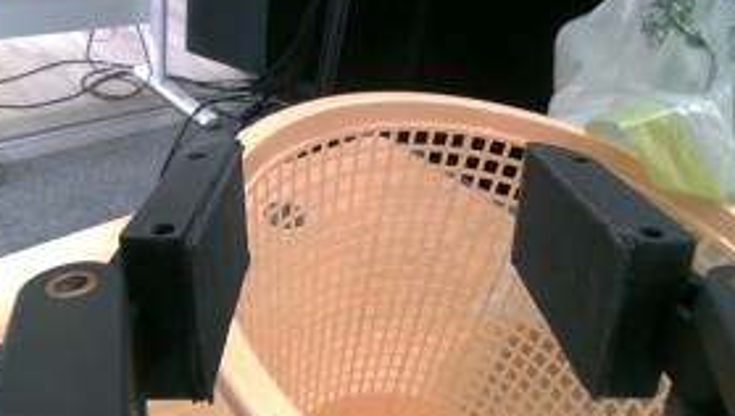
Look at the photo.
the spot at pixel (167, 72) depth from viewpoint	7 feet
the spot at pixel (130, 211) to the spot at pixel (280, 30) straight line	3 feet
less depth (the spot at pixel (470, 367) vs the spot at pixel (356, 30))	the spot at pixel (470, 367)
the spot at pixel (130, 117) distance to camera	6 feet
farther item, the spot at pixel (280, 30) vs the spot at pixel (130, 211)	the spot at pixel (280, 30)
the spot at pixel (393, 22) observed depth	6 feet
